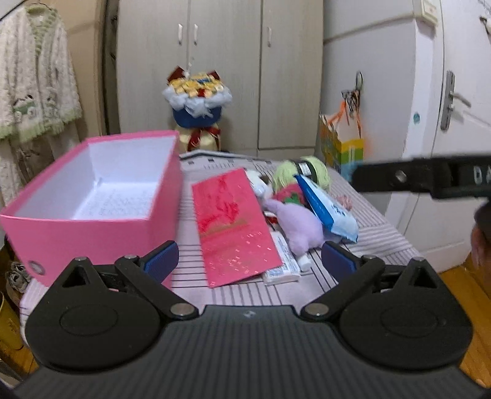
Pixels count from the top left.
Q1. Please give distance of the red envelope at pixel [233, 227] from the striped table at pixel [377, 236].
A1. 24.2 cm

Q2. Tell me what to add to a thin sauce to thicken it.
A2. a cornstarch slurry

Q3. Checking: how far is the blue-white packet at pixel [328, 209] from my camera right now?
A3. 30.5 cm

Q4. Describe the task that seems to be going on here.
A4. sorting items into a box

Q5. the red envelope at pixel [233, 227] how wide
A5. 8.9 cm

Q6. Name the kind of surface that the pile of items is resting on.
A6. a table with a striped cover

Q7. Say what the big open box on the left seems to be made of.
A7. It seems to be made of plastic.

